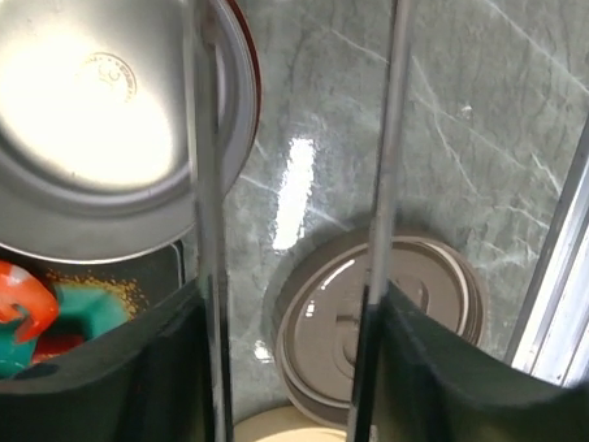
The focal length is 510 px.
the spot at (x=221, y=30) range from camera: 170 millimetres
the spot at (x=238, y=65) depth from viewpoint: 176 millimetres
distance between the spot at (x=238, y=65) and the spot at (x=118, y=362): 121 millimetres
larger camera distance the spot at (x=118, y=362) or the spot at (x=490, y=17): the spot at (x=490, y=17)
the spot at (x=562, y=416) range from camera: 38 millimetres
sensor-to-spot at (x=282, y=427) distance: 275 millimetres
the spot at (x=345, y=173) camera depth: 245 millimetres
